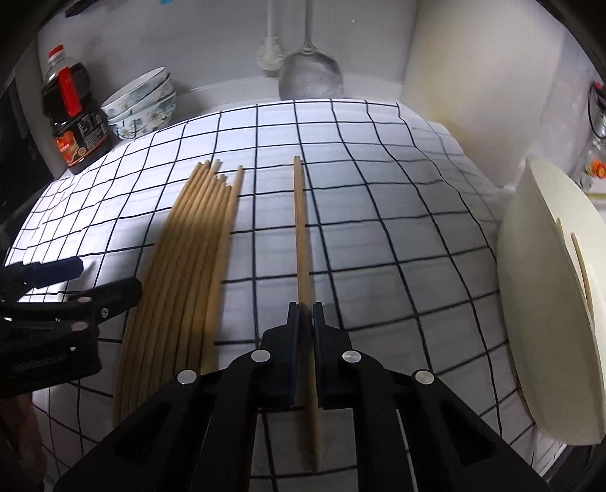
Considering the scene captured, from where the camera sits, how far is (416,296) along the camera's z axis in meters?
0.135

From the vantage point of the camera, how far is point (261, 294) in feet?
0.446

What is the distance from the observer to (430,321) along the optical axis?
125 mm

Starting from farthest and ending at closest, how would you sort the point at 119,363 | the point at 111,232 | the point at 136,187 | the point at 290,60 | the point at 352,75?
the point at 352,75, the point at 290,60, the point at 136,187, the point at 111,232, the point at 119,363

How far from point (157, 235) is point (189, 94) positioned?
1.000 feet

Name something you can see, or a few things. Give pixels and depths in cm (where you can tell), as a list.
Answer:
- checked cloth (378, 226): 16.5 cm
- cream tub (548, 302)

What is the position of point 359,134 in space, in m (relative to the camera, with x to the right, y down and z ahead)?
(0.065, -0.144, 0.241)

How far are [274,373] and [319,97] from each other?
32.0cm

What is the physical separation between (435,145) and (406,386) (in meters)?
0.293

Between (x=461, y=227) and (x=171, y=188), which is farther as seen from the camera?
(x=171, y=188)

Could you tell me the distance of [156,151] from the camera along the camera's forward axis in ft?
0.732

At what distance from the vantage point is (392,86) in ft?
1.098

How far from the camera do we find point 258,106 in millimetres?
246

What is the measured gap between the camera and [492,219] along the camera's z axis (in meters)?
0.176

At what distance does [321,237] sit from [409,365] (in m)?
0.101

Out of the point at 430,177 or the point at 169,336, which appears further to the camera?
the point at 430,177

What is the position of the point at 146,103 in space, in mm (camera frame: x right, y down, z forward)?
(-213, -206, 207)

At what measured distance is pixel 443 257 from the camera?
0.150 m
